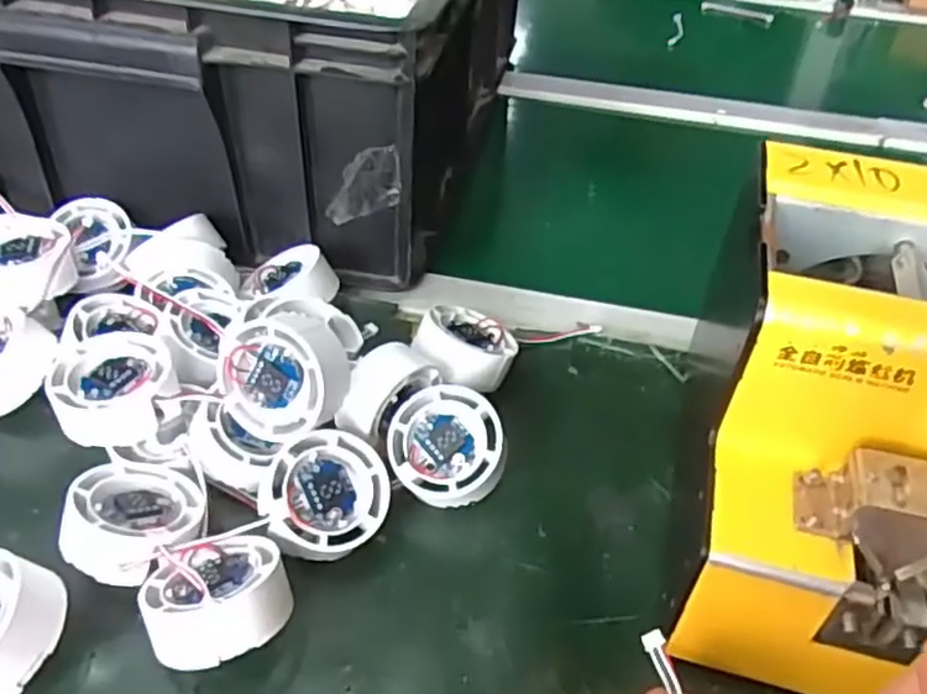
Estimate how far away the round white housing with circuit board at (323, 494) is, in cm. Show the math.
Endpoints: (257, 494), (391, 494)
True size ≈ 6.0 cm
Size in pixels = 391 - 257 = 134 px
Focal length ≈ 770 px
Depth = focal length · true size / size in pixels = 770 · 6.0 / 134 = 34.5 cm
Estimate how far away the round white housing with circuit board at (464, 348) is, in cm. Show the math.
Endpoints: (418, 325), (509, 370)
True size ≈ 5.6 cm
Size in pixels = √((509 - 418)² + (370 - 325)²) = 102 px
Depth = focal length · true size / size in pixels = 770 · 5.6 / 102 = 42.3 cm
